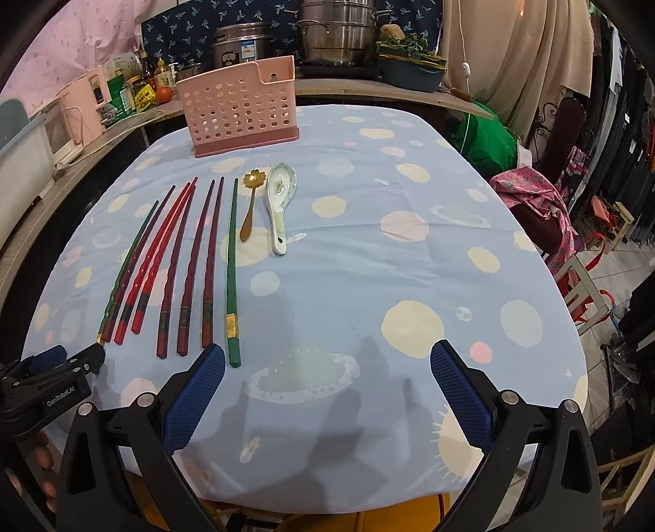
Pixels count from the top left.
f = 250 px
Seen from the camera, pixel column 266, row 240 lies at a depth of 9 in.
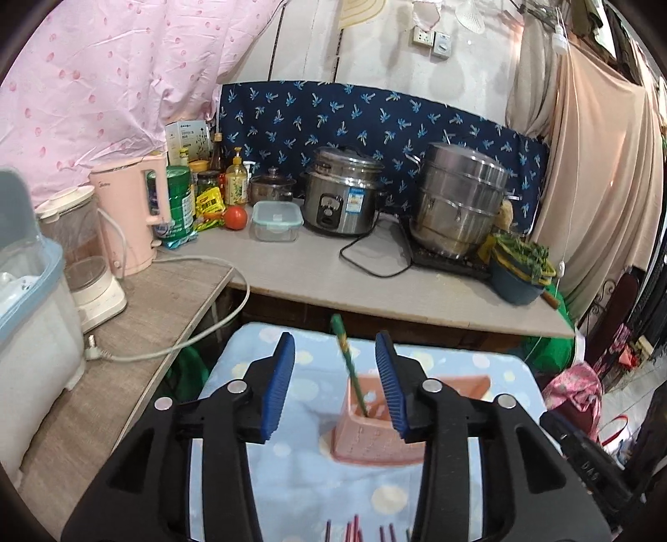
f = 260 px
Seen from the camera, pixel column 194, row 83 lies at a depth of 25 in.
